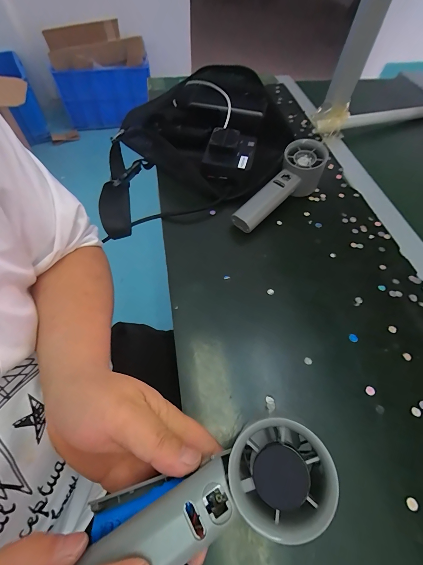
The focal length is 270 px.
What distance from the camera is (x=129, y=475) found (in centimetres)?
19.3

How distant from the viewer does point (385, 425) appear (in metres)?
0.24

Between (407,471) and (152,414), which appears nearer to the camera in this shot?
(152,414)

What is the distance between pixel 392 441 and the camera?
0.758ft

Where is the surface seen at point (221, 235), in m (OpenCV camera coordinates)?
(0.014, -0.063, 0.362)

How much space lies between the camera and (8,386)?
0.771ft

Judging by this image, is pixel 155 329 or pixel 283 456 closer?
pixel 283 456

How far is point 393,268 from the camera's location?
33.1 cm

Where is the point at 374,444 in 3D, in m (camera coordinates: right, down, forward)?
(0.139, 0.138, 0.230)

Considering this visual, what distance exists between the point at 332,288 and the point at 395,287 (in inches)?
2.94

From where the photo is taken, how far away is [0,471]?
212mm

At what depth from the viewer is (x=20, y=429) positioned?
230mm

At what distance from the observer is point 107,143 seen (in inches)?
73.72

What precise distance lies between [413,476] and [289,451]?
0.15 metres

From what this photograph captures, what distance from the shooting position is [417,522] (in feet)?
0.66

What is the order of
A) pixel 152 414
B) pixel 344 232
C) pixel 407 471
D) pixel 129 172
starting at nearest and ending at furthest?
1. pixel 152 414
2. pixel 407 471
3. pixel 344 232
4. pixel 129 172

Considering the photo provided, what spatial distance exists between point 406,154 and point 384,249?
0.37 meters

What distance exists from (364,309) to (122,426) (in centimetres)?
27.0

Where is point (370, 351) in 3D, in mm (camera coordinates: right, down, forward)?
(162, 70, 275)

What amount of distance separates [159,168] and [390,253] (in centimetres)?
34.8

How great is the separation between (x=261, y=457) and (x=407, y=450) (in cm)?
16.6

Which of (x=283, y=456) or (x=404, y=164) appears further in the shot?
(x=404, y=164)

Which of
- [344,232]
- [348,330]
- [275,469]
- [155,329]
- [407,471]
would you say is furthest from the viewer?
[155,329]
